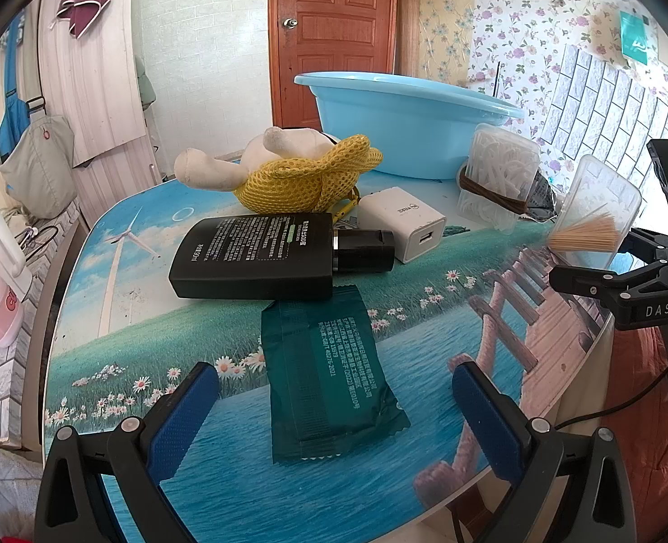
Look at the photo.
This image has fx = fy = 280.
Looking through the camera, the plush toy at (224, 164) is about 0.139 metres away.
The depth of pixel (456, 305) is 0.141 metres.
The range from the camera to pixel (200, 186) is 0.136 metres.
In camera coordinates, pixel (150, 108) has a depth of 0.990 metres.
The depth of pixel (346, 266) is 0.148 metres.
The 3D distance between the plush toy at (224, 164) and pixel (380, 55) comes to 1.984 metres.
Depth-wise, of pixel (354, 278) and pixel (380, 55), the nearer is pixel (354, 278).
